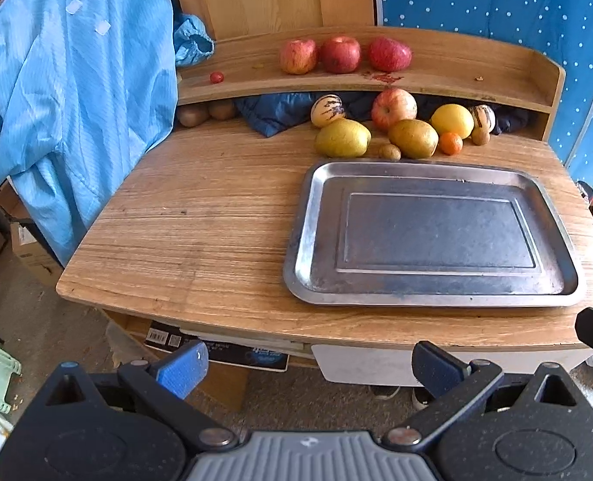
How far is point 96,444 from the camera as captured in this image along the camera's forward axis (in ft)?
0.155

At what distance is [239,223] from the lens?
1.183 feet

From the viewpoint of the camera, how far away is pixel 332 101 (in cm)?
43.6

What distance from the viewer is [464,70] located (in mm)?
446

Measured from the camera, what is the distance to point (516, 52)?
39.0 cm

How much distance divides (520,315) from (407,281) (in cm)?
11.4

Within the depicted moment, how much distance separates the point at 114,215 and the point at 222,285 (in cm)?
23.7

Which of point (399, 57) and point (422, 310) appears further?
point (399, 57)

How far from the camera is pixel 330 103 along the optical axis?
436 millimetres

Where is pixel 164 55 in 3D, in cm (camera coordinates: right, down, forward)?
(-22.7, -32.0, 45.1)

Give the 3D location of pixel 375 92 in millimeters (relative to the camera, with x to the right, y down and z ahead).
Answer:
(120, -234, 454)

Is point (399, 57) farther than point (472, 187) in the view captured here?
Yes

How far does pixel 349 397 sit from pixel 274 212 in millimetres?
732

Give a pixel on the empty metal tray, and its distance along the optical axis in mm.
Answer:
[303, 226], 324 mm

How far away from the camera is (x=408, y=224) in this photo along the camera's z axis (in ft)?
1.062

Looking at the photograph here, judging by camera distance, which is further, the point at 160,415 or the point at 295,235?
the point at 295,235

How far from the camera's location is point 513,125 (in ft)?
1.357

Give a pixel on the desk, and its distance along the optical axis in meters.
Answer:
[204,226], 0.367 meters

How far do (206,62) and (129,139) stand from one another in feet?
0.697
